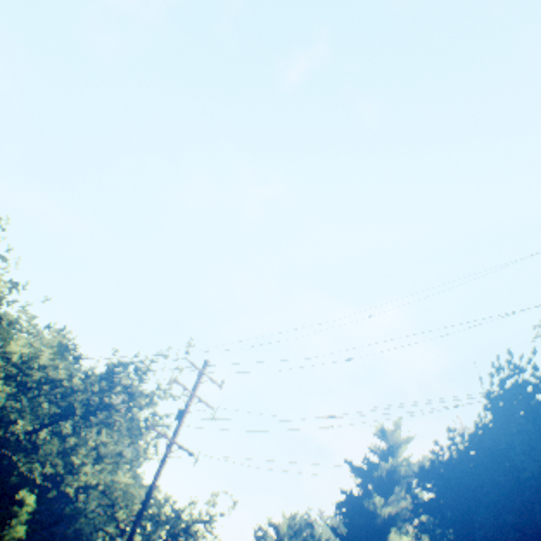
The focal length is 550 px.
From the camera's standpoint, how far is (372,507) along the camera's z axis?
41.5m

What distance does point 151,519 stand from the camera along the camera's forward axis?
6026cm

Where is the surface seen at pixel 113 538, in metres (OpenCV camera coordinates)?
(-21.62, 38.31, 81.33)

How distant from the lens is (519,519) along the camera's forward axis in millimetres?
28655

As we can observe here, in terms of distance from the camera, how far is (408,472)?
4447 centimetres

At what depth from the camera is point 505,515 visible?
28709mm

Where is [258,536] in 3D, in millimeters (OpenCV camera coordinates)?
(-977, 31795, 65622)

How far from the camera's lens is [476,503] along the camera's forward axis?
32.0m

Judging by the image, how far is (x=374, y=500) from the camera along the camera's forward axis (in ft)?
139

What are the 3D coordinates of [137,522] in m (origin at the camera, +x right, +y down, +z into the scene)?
(-3.75, 7.44, 16.68)

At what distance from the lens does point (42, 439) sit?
71812 millimetres

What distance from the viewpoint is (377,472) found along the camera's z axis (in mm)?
44895
